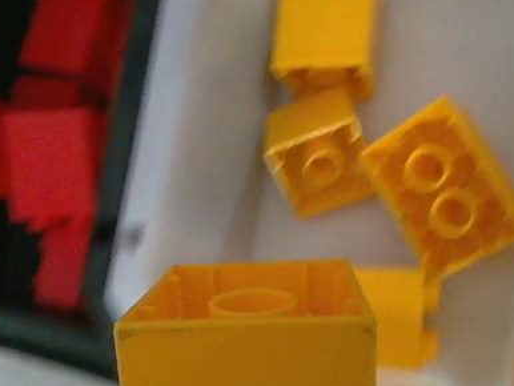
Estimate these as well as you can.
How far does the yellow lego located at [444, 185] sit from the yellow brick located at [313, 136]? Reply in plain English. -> The estimated distance from the yellow lego located at [444, 185] to the yellow brick located at [313, 136] is 46 mm.
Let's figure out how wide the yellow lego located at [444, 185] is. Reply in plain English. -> From the image, the width of the yellow lego located at [444, 185] is estimated at 33 mm.
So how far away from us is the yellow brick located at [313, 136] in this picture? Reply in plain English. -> The range from the camera to the yellow brick located at [313, 136] is 177 mm.
